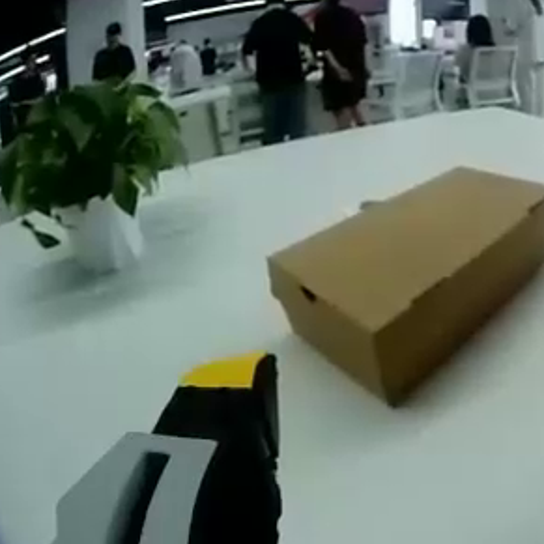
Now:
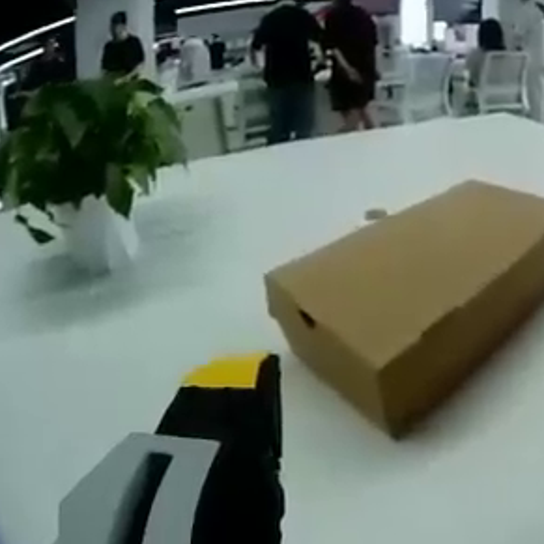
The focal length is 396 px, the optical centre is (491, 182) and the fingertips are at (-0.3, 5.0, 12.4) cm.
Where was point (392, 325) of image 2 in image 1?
[386, 296]
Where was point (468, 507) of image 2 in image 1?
[461, 469]
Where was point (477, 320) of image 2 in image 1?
[466, 293]
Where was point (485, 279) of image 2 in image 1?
[471, 253]
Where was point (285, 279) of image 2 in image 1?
[285, 261]
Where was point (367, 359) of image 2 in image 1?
[363, 325]
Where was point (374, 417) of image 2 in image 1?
[371, 385]
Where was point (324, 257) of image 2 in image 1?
[321, 240]
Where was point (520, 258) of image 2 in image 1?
[504, 235]
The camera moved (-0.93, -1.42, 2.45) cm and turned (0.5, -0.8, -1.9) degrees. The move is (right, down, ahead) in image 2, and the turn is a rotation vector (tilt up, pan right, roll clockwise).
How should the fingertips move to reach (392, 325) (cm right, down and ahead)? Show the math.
Same point in image 1: (386, 296)
Lens distortion: too large to triangulate
Estimated depth ≈ 25.2 cm
Right of the camera ≈ -6.7 cm
Down from the camera ≈ 9.8 cm
Offset = (right, down, depth) - fingertips = (-6.7, 9.8, 25.2) - (-0.3, 5.0, 12.4) = (-6.4, 4.8, 12.8) cm
Between the fingers? no
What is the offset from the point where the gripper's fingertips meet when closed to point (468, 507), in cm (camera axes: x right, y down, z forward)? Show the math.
Same point in image 1: (461, 469)
Lens distortion: too large to triangulate
Estimated depth ≈ 19.8 cm
Right of the camera ≈ -1.5 cm
Down from the camera ≈ 21.8 cm
Offset = (right, down, depth) - fingertips = (-1.5, 21.8, 19.8) - (-0.3, 5.0, 12.4) = (-1.2, 16.8, 7.4) cm
Between the fingers? no
